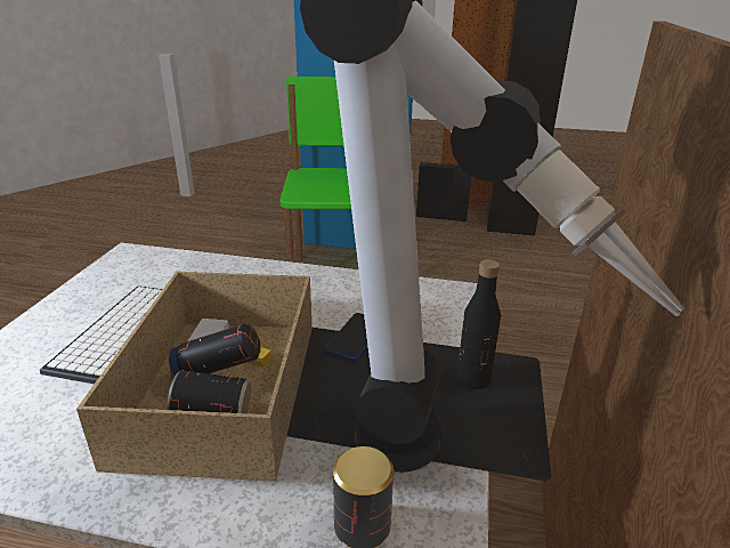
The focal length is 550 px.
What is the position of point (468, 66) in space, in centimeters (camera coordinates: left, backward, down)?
(-11.3, -60.5, -22.8)

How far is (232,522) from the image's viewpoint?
0.72m

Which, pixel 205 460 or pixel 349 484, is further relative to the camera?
pixel 205 460

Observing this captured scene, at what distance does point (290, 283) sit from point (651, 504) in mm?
681

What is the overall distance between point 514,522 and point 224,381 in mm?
973

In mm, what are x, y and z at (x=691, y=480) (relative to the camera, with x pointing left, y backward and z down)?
(-368, -620, 232)

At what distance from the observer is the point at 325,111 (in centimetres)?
233.1

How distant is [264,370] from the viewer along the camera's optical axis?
3.245 ft

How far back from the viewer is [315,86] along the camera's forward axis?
2280 mm

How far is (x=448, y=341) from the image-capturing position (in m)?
1.08

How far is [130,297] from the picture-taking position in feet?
3.85

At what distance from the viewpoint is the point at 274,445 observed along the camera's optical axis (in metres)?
0.76

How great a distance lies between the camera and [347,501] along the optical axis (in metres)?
0.65

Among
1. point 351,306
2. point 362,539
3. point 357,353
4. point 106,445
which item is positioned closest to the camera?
point 362,539

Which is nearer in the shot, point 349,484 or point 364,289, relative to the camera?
point 349,484

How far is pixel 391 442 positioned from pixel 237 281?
0.46 meters

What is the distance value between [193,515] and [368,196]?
48.1 cm
